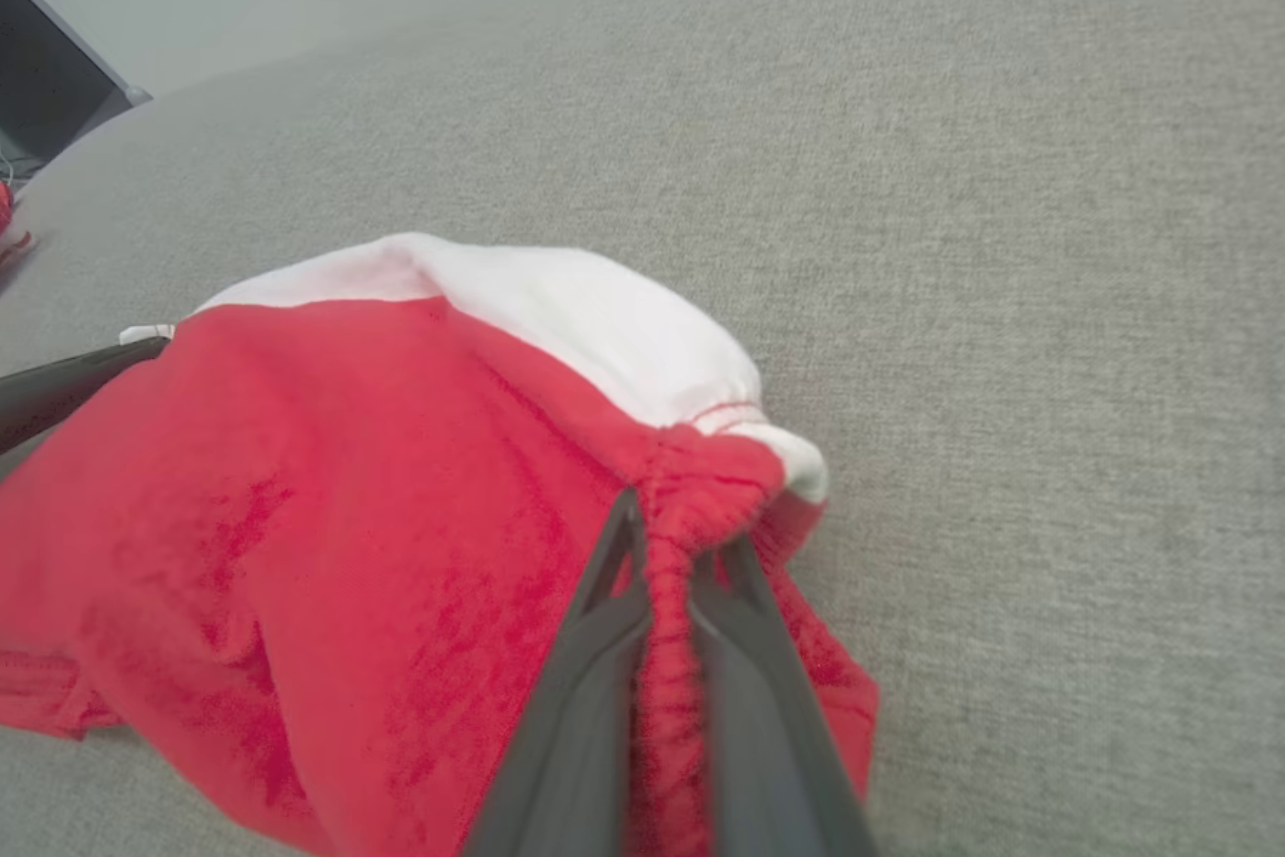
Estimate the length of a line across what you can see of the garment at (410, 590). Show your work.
True size ≈ 12.4 cm
Edges: (300, 846), (557, 249)
Size in pixels = √((557 − 300)² + (846 − 249)²) = 650 px
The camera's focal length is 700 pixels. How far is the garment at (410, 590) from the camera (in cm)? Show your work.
Distance from the camera = focal length × true size / size in pixels = 700 × 12.4 / 650 = 13.4 cm
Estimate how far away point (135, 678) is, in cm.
13.3
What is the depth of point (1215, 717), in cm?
10.2
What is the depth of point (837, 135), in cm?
19.4
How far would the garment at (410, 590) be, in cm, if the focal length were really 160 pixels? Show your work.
Distance from the camera = focal length × true size / size in pixels = 160 × 12.4 / 650 = 3.1 cm
